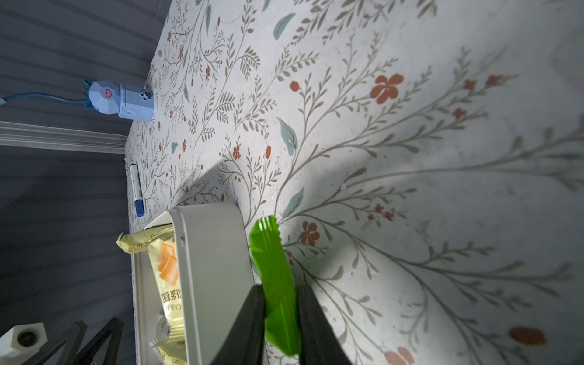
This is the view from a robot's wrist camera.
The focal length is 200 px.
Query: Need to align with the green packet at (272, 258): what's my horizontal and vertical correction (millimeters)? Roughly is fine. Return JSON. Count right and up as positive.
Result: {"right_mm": -5, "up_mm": 17}
